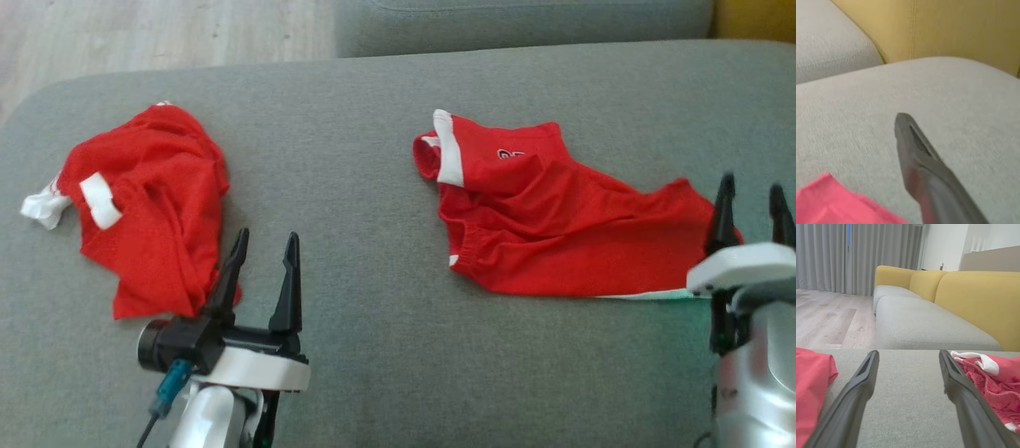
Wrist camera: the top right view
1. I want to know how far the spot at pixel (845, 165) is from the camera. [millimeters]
224 millimeters
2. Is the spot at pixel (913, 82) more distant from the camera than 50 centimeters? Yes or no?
no
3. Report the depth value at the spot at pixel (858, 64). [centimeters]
53.4 centimeters
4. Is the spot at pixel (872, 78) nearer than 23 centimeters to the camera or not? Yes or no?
no
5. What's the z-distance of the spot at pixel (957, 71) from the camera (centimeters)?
39.6 centimeters
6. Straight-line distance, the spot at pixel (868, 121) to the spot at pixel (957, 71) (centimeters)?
17.3 centimeters
